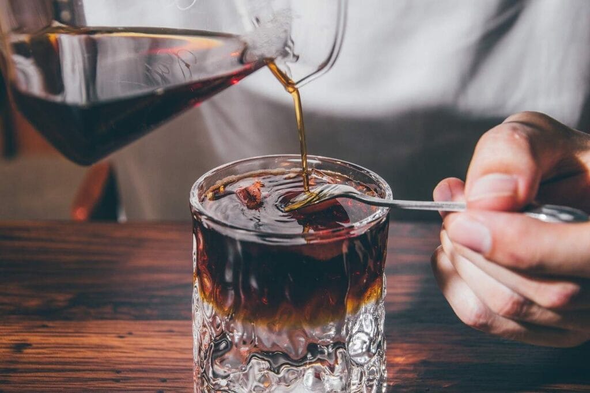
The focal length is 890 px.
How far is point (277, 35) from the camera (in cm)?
40.1
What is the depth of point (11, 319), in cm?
44.7
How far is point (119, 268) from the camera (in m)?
0.496
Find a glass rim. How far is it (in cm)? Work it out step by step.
Position in the image: (291, 235)
Edges: (189, 198), (392, 198)
Apparent size = 392 − 189 = 203 px
Actual size ≈ 8.2 cm
Distance = focal length × actual size ÷ apparent size = 890 × 8.2 ÷ 203 = 36.0 cm
